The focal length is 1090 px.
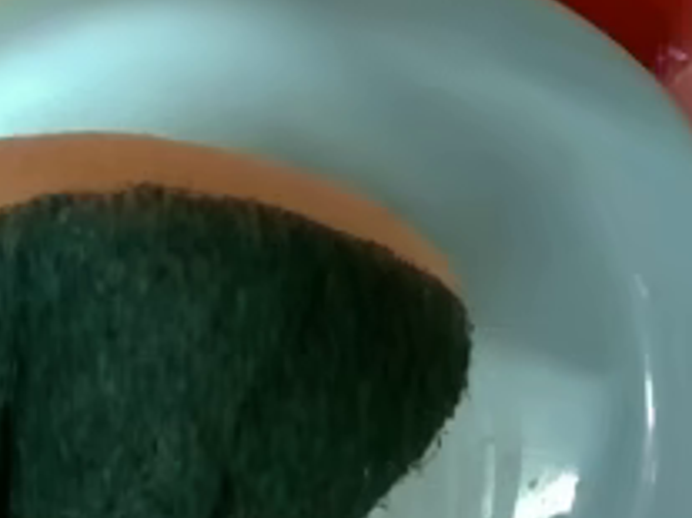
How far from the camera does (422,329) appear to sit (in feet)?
0.301

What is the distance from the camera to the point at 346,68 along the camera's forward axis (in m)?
0.157

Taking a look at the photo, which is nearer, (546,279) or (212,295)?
(212,295)

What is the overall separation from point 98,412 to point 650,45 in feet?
0.444

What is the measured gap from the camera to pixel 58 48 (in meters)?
0.139

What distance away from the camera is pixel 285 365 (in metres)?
0.084

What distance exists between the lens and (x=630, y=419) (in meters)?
0.201

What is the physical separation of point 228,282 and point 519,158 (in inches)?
3.92

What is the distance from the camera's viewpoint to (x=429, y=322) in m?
0.092

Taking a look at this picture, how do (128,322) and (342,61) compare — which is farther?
(342,61)

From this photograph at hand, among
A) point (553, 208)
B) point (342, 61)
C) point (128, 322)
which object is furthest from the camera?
point (553, 208)

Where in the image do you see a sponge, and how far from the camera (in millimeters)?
[122,412], 78 millimeters

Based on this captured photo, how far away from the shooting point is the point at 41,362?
7.7cm

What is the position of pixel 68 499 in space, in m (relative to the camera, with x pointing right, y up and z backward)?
(-0.020, -0.018, -0.077)

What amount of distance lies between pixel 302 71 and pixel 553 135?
0.132 feet

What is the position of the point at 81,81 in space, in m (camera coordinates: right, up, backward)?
(-0.036, 0.024, -0.144)

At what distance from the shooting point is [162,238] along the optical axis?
0.079 meters
